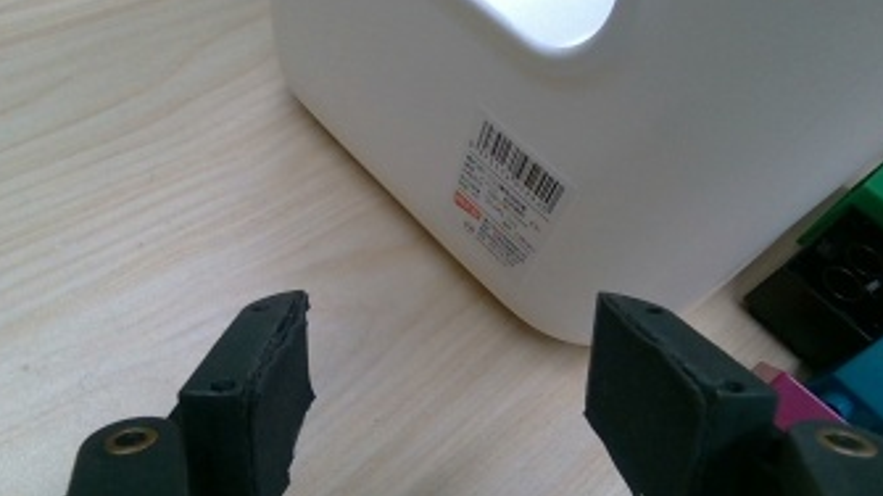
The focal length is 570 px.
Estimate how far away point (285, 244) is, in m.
0.182
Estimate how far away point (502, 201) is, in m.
0.140
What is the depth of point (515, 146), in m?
0.127
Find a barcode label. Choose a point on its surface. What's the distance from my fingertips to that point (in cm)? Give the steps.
Where the fingertips would meet: pixel (451, 346), depth ≈ 11.4 cm
Barcode label: pixel (499, 146), depth ≈ 13.0 cm
Ahead = object depth - fingertip depth = 13.0 - 11.4 = 1.6 cm
Right of the fingertips ≈ 1.2 cm
Down from the fingertips ≈ -4.4 cm
Total distance = sqrt(ahead^2 + right^2 + down^2) = sqrt(1.6^2 + 1.2^2 + (-4.4)^2) = 4.8 cm
